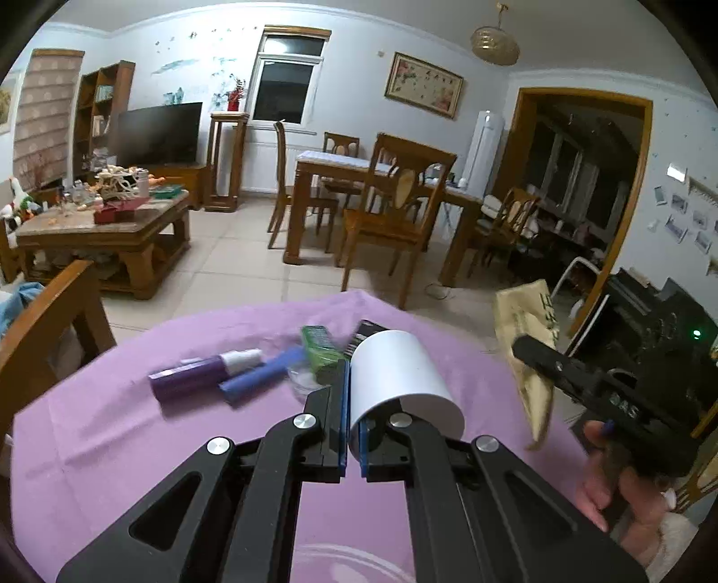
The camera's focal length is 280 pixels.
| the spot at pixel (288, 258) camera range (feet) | 6.3 |
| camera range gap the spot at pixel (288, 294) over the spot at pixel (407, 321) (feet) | 4.2 |
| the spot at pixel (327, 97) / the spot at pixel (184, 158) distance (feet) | 5.8 |
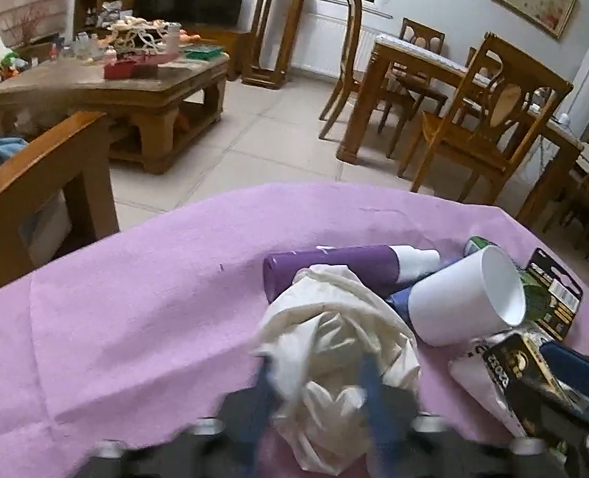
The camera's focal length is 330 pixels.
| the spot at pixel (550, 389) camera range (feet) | 0.3 |
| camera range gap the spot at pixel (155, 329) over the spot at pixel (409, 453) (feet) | 0.2 |
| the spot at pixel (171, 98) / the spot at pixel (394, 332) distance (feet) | 4.8 |
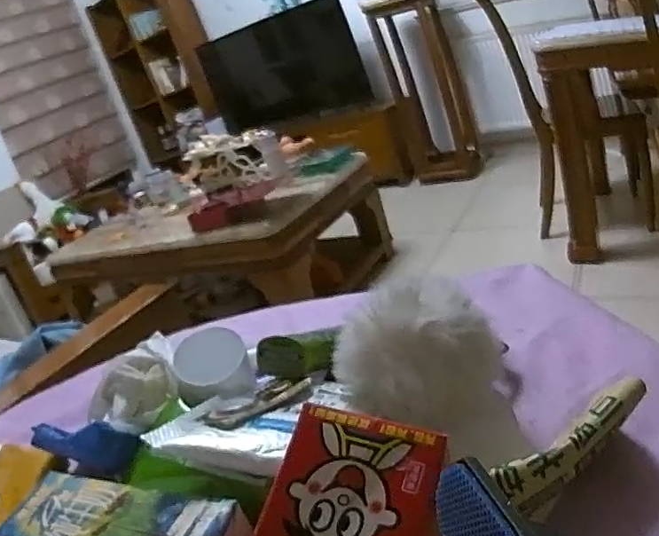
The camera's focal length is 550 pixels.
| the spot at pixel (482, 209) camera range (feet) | 8.3 |
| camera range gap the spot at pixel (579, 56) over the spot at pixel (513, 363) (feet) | 4.1 |
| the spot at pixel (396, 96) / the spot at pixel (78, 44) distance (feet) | 8.3 |
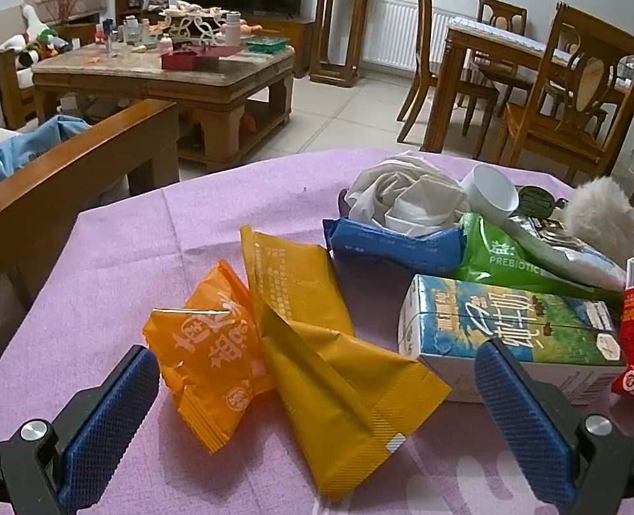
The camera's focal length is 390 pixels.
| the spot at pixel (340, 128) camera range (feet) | 7.3 |
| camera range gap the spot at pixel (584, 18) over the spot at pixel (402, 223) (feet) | 2.3 |
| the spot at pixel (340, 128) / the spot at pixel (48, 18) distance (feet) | 9.3 |
